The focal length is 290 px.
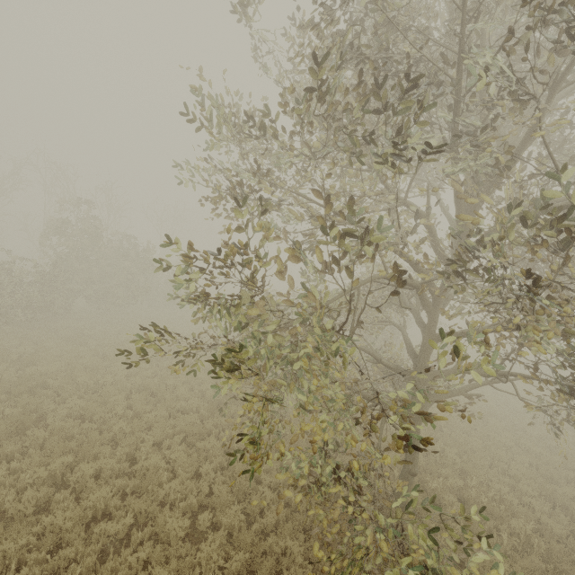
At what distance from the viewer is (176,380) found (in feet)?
43.5

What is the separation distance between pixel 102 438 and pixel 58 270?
43.7 ft

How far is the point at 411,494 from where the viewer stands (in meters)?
4.70

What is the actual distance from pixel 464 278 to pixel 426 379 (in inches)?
184

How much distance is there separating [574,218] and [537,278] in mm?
1116

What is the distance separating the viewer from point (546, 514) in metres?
9.47

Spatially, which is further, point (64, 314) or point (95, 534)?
point (64, 314)

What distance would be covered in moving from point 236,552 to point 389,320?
782 centimetres

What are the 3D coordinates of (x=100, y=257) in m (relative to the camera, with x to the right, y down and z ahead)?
(-11.93, -1.92, 18.31)

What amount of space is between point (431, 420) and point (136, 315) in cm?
2242

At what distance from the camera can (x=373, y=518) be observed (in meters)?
4.72

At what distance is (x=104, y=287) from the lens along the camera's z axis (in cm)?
2016

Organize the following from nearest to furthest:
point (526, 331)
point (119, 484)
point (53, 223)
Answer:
point (526, 331) < point (119, 484) < point (53, 223)

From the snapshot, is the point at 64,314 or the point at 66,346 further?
the point at 64,314

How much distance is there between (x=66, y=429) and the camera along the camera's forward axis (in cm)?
888

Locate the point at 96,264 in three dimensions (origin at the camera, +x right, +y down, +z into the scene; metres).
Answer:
(-12.95, -1.55, 19.50)

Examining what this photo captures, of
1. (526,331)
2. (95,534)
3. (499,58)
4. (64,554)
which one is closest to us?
(526,331)

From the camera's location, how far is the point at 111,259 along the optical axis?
2170 cm

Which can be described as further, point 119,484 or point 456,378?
point 119,484

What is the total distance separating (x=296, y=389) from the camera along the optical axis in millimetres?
4824

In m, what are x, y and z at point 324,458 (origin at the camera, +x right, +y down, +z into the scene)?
(0.74, 3.41, 5.72)
